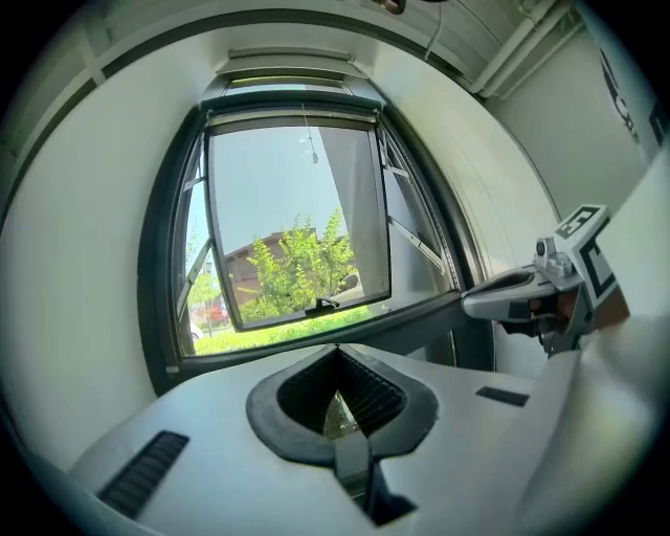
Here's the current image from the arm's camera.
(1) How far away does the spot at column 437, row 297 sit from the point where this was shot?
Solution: approximately 33.6 cm
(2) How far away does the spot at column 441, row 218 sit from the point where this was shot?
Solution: approximately 39.1 cm
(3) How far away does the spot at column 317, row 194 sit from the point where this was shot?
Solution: approximately 53.2 cm
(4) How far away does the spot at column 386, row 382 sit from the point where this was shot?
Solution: approximately 6.1 cm
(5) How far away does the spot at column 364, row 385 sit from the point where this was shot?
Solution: approximately 7.4 cm
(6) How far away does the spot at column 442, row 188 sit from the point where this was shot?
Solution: approximately 39.2 cm
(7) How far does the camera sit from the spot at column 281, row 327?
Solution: approximately 57.3 cm
